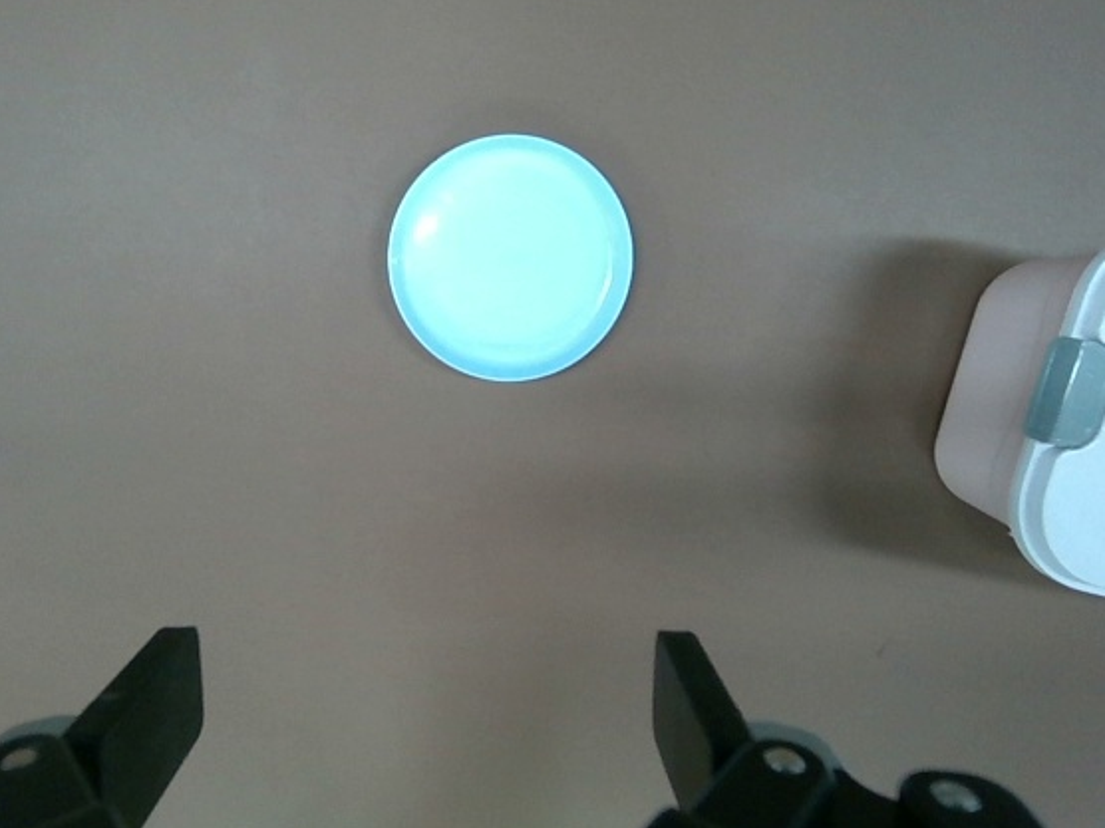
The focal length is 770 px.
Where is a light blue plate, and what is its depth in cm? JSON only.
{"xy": [509, 257], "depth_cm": 59.6}
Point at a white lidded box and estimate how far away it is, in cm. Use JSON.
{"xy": [1046, 427], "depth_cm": 46.3}
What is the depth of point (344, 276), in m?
0.605
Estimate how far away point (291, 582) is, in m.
0.640
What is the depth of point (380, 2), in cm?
57.6
